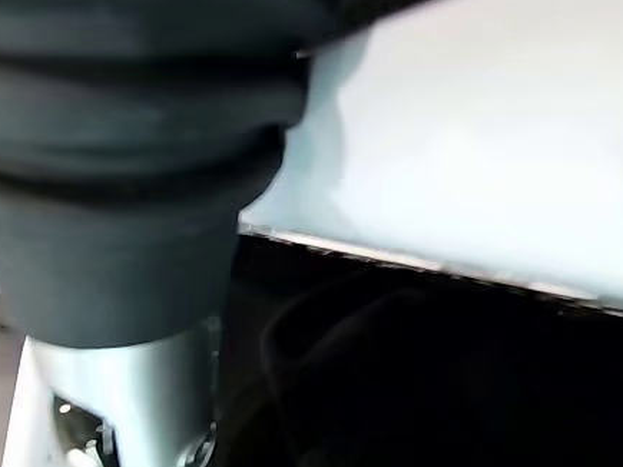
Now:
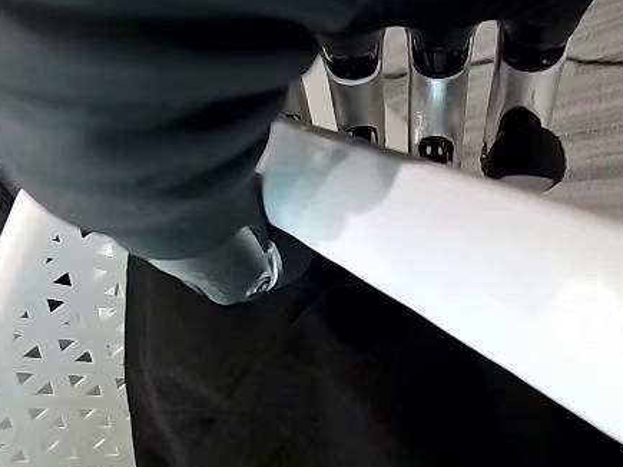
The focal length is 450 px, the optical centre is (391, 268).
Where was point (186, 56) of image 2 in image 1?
on the gripper
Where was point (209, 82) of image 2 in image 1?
on the gripper
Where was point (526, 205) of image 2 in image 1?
moved
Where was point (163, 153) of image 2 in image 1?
on the gripper
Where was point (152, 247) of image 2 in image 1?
on the gripper
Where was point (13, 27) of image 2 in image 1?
on the gripper
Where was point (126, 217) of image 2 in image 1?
on the gripper
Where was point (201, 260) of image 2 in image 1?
on the gripper
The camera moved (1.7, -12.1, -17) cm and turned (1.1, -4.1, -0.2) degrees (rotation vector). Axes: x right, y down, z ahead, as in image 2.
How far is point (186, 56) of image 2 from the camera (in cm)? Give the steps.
In image 1: it moves with the camera, so can't triangulate
Estimated depth: about 4.9 cm
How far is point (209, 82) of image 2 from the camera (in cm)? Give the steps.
In image 1: it moves with the camera, so can't triangulate
Estimated depth: about 5.3 cm
